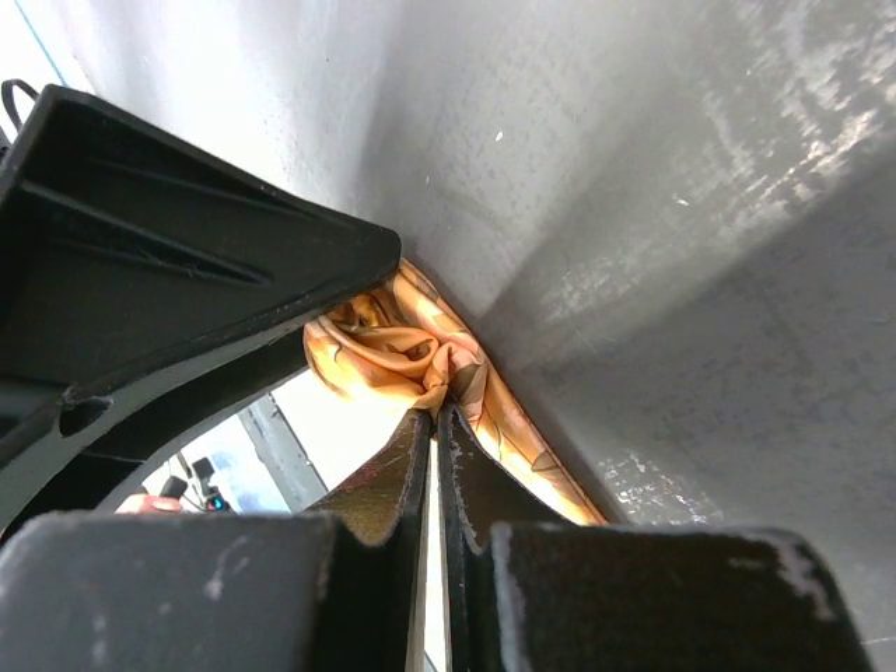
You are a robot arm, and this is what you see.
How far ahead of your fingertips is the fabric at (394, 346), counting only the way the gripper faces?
That'd be 1.0 cm.
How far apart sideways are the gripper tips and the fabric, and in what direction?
Around 1.0 cm to the left.
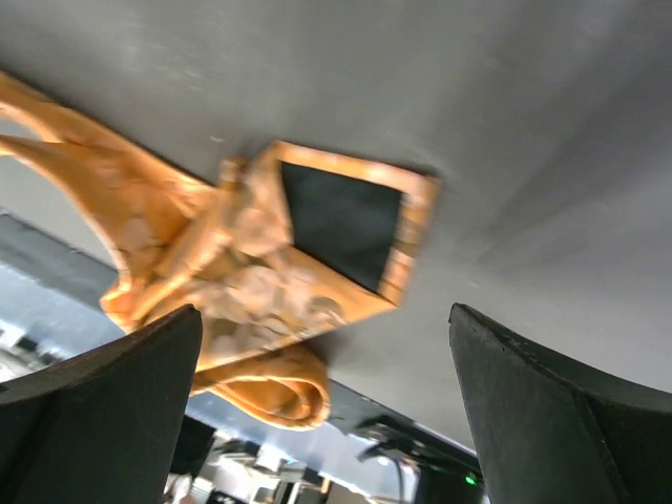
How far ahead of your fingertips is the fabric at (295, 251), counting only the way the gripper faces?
That'd be 3.1 cm.
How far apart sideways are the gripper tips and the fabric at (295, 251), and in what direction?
Around 1.3 cm to the left.
